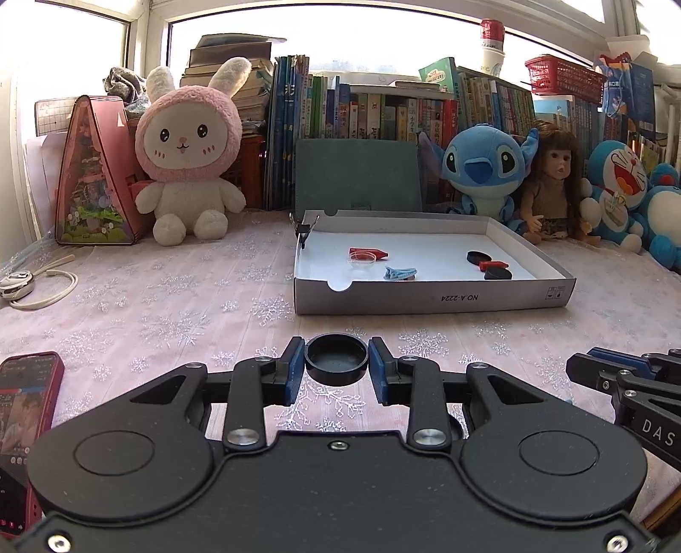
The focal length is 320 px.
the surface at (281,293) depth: 30.7 cm
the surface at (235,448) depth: 5.5 cm
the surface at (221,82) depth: 40.7 cm
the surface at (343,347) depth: 16.4 cm
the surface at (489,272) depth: 34.1 cm
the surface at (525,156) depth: 46.0 cm
